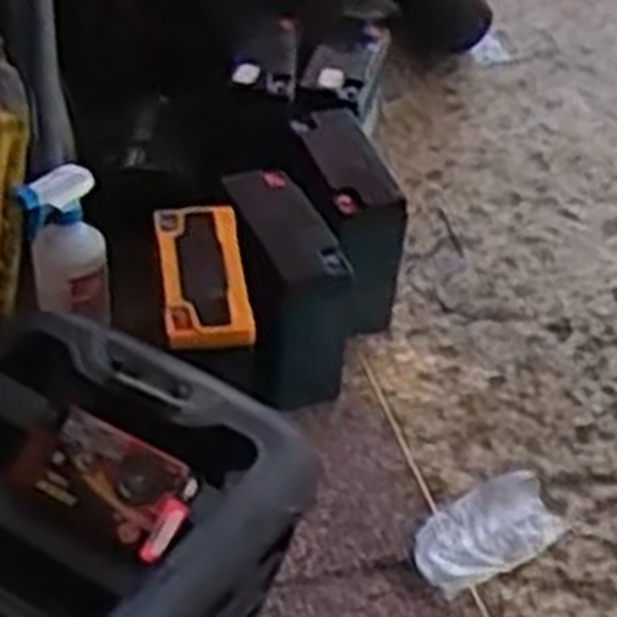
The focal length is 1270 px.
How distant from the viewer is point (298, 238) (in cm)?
116.6

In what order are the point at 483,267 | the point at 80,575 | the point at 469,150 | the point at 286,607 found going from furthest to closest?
the point at 469,150 > the point at 483,267 > the point at 286,607 > the point at 80,575

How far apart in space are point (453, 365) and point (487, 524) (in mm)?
219

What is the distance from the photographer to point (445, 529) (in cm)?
110.6

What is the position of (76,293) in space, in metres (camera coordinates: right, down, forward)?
(-0.222, -0.014, 1.203)

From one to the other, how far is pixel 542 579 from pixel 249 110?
1.942 ft

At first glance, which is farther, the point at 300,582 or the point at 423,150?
the point at 423,150

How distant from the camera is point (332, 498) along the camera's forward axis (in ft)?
3.776

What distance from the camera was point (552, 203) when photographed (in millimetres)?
1511

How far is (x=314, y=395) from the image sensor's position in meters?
1.207

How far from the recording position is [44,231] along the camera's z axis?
117.5 centimetres

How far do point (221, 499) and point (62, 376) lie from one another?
173 millimetres

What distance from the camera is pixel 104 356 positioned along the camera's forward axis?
1.011 meters

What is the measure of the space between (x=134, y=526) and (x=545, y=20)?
120.8 cm

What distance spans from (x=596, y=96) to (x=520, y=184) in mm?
223

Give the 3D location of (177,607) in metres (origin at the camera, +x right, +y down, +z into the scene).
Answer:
(-0.092, 0.209, 0.871)

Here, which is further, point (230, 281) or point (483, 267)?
point (483, 267)

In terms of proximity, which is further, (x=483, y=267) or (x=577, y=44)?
(x=577, y=44)

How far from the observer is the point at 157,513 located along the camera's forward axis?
88.1cm

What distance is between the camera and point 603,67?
5.702 ft

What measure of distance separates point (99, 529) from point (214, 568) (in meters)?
0.087

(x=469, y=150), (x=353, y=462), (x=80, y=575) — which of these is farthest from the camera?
(x=469, y=150)

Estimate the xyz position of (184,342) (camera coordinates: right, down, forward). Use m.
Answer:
(-0.106, 0.029, 1.075)
